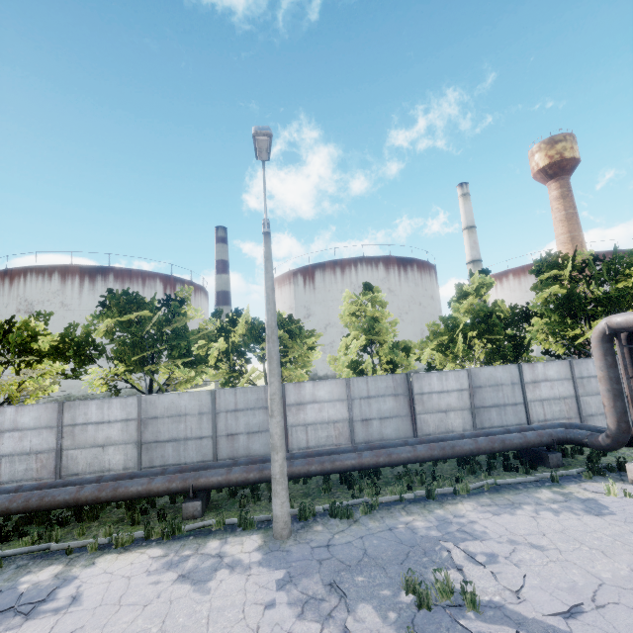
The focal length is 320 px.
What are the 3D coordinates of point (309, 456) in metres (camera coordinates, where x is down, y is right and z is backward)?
(5.11, -0.27, -11.55)

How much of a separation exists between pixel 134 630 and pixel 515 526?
873 centimetres

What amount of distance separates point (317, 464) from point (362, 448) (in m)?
2.10

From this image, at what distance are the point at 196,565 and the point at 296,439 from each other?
6.39 meters

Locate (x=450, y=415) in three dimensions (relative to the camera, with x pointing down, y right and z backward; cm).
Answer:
(457, 617, -1456)

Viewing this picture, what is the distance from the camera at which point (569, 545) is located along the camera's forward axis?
23.6ft

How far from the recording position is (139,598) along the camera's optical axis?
6496 mm

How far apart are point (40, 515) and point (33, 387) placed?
11991mm

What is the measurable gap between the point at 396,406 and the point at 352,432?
2337 mm

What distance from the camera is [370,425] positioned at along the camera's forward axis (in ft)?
46.2

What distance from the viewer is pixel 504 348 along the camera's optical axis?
61.8 feet

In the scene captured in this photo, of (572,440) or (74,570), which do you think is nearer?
(74,570)

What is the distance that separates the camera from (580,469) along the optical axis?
36.7 feet

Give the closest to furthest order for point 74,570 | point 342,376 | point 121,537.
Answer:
point 74,570 → point 121,537 → point 342,376

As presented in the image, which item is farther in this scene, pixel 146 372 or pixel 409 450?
pixel 146 372

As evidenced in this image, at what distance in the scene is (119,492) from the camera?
966 centimetres

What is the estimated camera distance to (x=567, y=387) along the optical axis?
15.8 meters

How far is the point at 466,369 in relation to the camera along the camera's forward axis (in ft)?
48.9

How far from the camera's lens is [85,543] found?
8.70 m

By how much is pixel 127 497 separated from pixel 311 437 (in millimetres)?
6827

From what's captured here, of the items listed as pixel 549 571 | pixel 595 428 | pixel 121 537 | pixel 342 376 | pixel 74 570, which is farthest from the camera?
pixel 342 376

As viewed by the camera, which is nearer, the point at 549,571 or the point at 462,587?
the point at 462,587

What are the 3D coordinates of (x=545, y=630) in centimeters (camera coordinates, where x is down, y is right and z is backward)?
(500, 365, -504)
